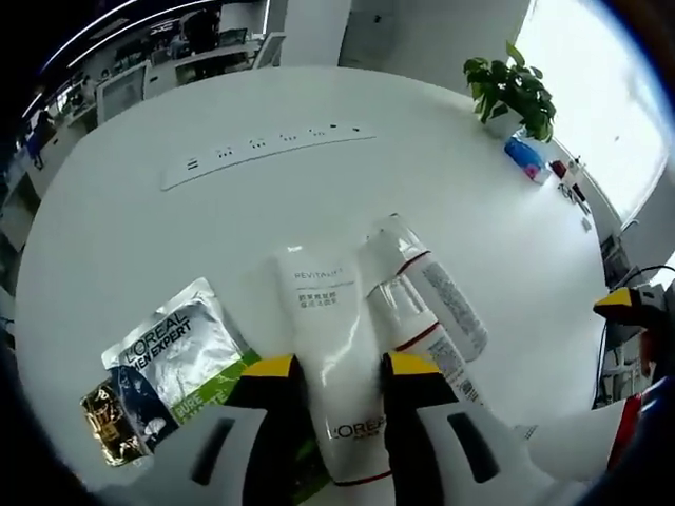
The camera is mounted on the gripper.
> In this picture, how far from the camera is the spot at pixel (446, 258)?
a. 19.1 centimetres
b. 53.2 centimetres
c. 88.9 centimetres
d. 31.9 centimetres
a
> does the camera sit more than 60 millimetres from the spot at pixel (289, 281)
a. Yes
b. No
a
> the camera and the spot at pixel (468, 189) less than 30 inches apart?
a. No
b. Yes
b
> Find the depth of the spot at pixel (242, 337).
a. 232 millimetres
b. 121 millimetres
b
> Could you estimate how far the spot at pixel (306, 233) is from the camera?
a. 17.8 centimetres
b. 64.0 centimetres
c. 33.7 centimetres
a
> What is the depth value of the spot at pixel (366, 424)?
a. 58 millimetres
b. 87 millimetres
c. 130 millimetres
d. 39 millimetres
b
